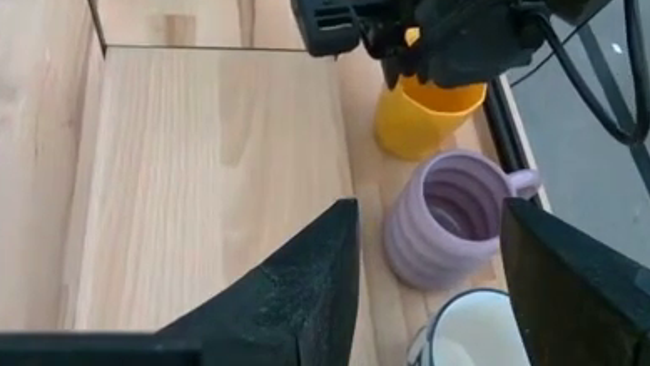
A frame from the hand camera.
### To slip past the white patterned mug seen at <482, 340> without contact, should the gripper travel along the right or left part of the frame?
Left

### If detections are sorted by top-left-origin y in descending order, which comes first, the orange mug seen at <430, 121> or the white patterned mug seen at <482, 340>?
The white patterned mug

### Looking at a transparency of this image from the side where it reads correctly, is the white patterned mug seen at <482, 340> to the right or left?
Right

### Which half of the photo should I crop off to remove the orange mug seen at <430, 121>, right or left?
Right

